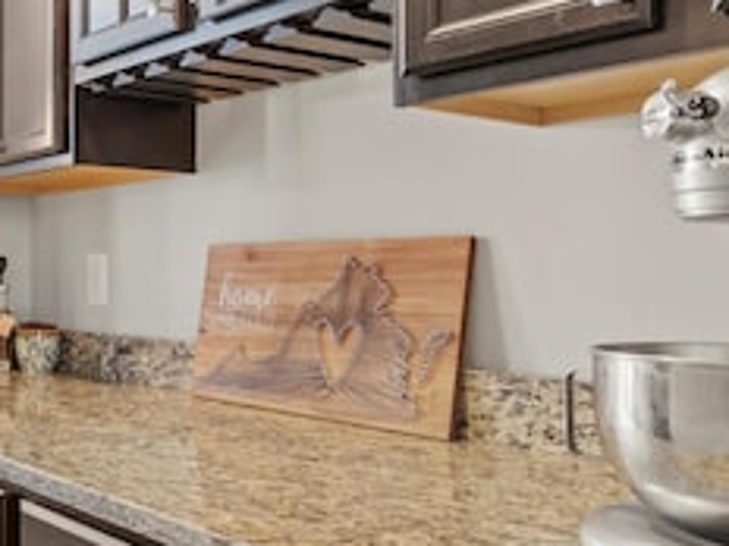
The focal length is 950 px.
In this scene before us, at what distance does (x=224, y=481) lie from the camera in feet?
3.76

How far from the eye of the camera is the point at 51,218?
2.44 meters

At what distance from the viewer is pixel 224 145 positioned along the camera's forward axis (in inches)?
77.0

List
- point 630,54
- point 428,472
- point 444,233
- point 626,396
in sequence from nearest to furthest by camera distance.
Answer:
point 626,396, point 630,54, point 428,472, point 444,233

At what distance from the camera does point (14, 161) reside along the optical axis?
195cm

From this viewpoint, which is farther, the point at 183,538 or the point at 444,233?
the point at 444,233

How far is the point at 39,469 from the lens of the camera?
1.17m

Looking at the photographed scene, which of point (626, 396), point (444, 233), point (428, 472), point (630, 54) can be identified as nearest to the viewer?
point (626, 396)

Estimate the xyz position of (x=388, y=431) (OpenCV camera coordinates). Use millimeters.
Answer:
(27, 249, 1539)

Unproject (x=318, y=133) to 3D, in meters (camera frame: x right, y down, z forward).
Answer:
(-0.09, -0.25, 1.78)

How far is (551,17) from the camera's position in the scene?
1.07 metres

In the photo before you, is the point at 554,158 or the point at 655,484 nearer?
the point at 655,484

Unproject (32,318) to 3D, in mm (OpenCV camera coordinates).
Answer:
(-905, 124, 2485)

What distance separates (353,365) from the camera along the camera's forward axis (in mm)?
1615

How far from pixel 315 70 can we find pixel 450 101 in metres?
0.55

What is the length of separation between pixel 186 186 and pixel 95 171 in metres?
0.20

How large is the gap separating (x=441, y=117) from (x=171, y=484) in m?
0.77

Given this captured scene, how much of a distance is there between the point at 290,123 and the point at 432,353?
21.8 inches

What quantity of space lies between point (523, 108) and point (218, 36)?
46 cm

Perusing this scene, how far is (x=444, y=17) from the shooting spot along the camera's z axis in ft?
3.78

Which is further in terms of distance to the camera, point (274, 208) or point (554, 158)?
point (274, 208)

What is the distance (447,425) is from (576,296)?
26cm

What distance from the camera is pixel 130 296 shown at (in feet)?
7.14
